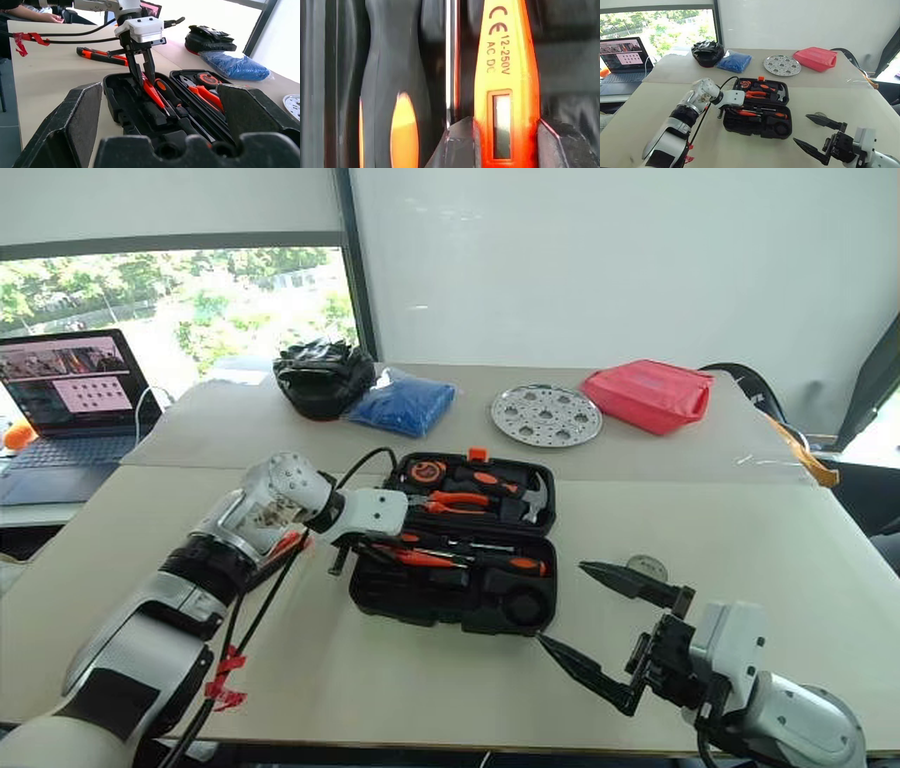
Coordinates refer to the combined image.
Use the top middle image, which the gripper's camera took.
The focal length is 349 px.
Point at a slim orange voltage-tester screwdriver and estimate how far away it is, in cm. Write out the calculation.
Position in the image: (500, 74)
Edges: (474, 108), (539, 107)
Span in the image = sqrt((539 - 474)**2 + (108 - 107)**2) = 65 px
True span ~ 1.8 cm
Distance = focal length * true span / span in the image = 349 * 1.8 / 65 = 9.7 cm
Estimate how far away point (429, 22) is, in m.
0.112
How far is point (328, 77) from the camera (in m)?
0.109
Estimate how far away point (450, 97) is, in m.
0.116
